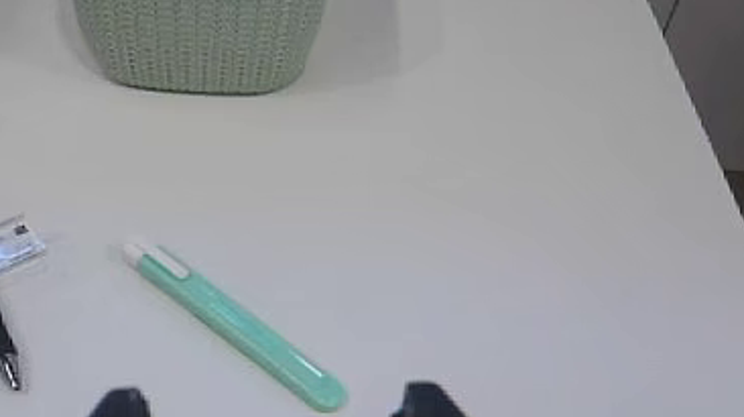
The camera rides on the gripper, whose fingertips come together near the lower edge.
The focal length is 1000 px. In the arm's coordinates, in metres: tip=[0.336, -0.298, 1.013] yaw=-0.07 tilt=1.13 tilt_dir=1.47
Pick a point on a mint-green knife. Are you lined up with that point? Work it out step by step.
Mint-green knife: at (234, 324)
Going straight down, the gripper lands: below the picture
Error right in the picture ≈ 0.011 m
Error up in the picture ≈ 0.188 m
Picture right, in the arm's axes = (cos(yaw), sin(yaw)) = (cos(-0.07), sin(-0.07)) = (0.998, -0.070)
Picture up, in the arm's axes = (-sin(yaw), cos(yaw)) = (0.070, 0.998)
Move = error right · picture right + error up · picture up = 0.011 · (0.998, -0.070) + 0.188 · (0.070, 0.998) = (0.024, 0.187) m
Target = tip + move = (0.336, -0.298) + (0.024, 0.187) = (0.360, -0.111) m
Distance to move = √(0.024² + 0.187²) = 0.189 m
Lined up (within 0.02 m)? 0.189 ≥ 0.02, so no
